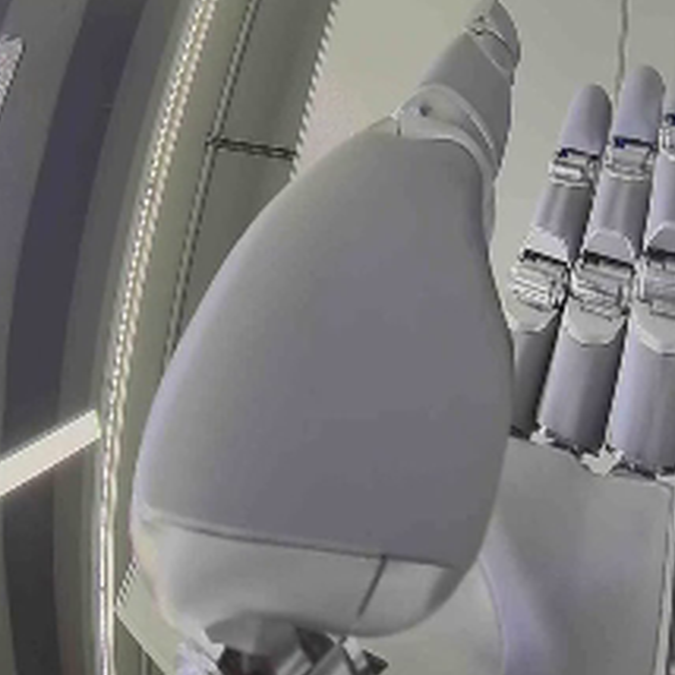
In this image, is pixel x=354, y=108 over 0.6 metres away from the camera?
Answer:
Yes
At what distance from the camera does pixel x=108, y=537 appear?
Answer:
1.86 metres
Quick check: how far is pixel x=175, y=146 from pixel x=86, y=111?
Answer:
0.42 metres
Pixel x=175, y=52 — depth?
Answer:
1.44 metres
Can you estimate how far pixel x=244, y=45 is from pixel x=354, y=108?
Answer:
0.96 metres
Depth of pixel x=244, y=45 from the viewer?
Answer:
1.70 metres
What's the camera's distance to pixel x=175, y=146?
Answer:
1.64 metres
